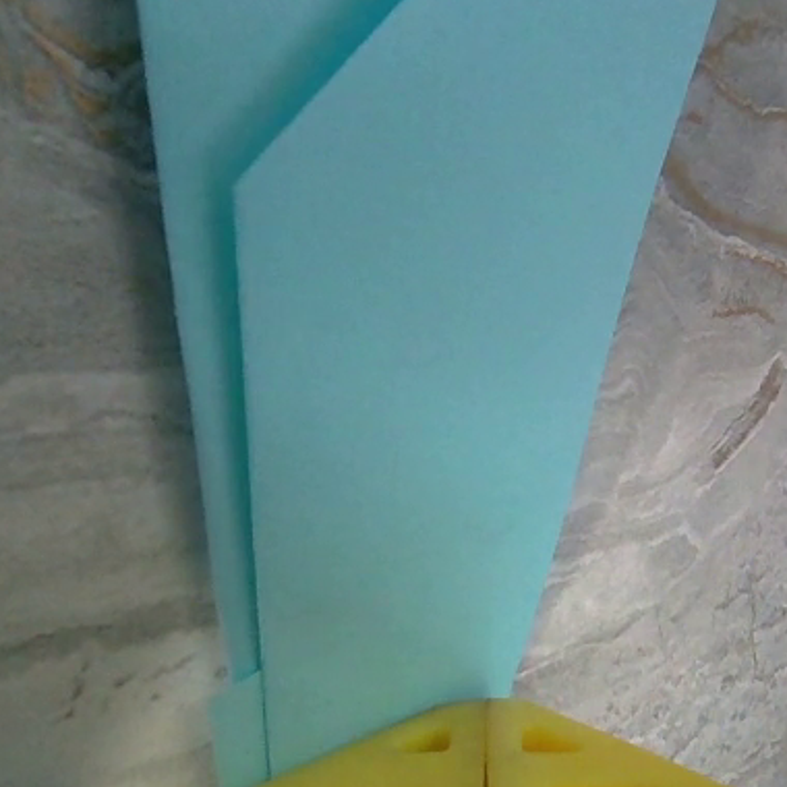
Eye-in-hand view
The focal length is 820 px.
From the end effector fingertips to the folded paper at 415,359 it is 4.6 centimetres.
